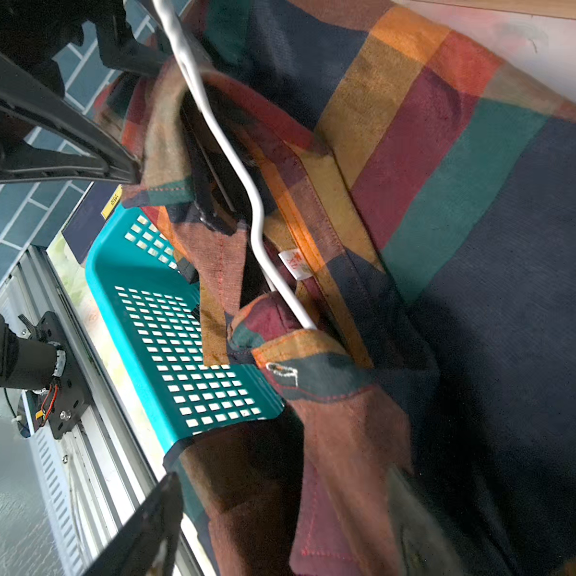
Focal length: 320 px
Q1. Estimate how far from the lens the teal basket at (170, 340) is.
A1. 29.3 centimeters

Q2. Where's the teal basket at (170, 340) relative to the claw, left or right?
A2. left

